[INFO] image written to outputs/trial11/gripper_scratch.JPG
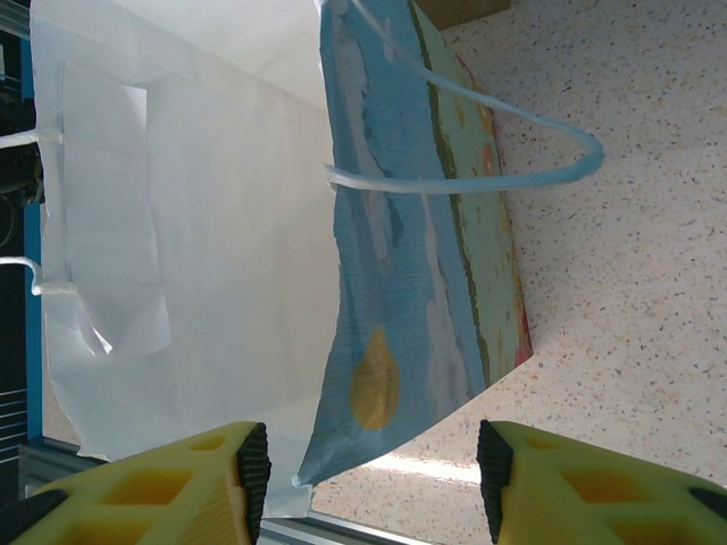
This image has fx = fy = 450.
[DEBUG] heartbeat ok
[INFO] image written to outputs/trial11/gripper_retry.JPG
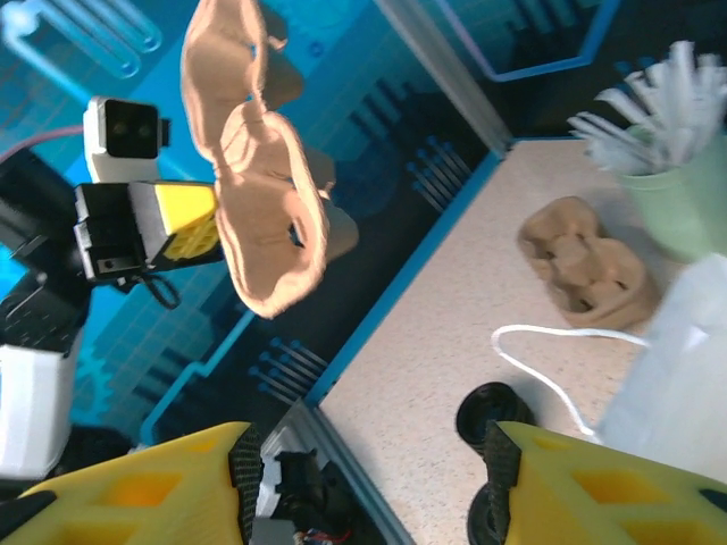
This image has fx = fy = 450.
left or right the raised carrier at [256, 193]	left
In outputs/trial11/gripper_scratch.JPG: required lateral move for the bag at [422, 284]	right
